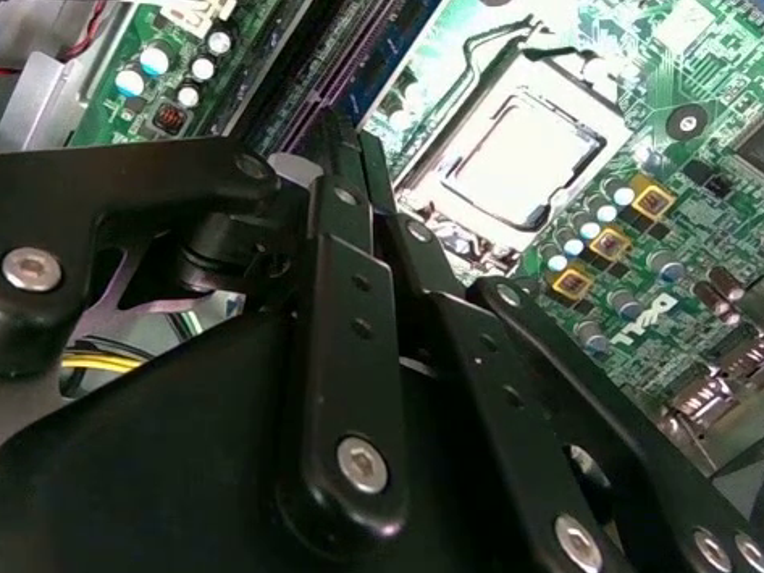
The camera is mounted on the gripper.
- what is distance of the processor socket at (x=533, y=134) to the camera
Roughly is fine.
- Looks like 7 in.
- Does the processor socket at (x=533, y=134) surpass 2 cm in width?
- Yes
